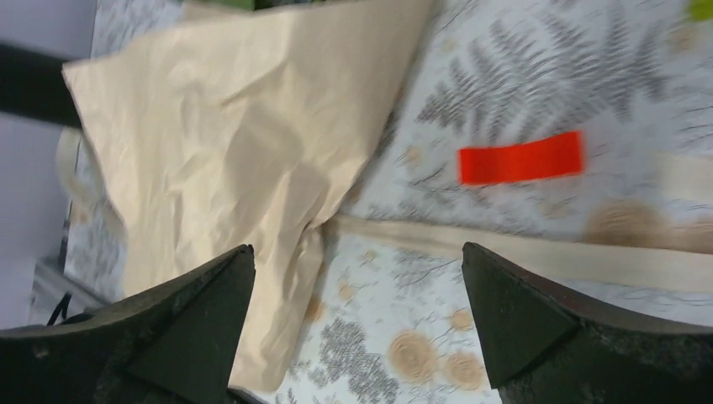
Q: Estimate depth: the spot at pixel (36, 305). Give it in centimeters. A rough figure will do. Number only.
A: 65
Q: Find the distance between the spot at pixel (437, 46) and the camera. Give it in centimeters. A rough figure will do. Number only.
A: 29
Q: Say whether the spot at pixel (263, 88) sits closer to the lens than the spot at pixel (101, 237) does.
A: Yes
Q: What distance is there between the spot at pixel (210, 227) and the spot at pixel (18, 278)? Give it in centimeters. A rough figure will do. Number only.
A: 64
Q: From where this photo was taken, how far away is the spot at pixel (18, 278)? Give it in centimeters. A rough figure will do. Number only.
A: 64
